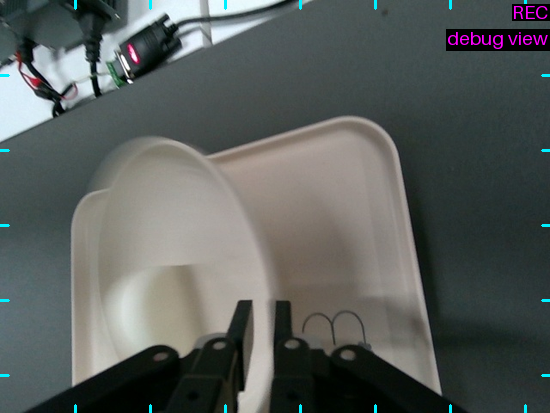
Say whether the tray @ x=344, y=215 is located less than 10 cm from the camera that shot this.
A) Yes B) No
B) No
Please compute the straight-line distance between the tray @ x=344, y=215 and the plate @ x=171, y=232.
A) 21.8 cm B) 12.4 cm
B) 12.4 cm
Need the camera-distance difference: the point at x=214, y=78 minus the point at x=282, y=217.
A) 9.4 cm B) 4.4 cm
B) 4.4 cm
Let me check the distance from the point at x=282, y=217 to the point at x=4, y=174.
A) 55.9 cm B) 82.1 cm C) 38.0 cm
C) 38.0 cm
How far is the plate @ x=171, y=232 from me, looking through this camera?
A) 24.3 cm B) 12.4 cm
A) 24.3 cm
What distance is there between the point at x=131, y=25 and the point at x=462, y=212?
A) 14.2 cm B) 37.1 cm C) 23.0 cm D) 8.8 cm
B) 37.1 cm
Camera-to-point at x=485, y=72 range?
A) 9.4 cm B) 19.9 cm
B) 19.9 cm
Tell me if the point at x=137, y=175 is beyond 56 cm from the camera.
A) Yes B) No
B) No
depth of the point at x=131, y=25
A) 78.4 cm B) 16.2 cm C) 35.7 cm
C) 35.7 cm
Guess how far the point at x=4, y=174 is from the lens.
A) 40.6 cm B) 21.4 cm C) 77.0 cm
A) 40.6 cm
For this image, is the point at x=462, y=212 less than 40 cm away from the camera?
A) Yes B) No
A) Yes
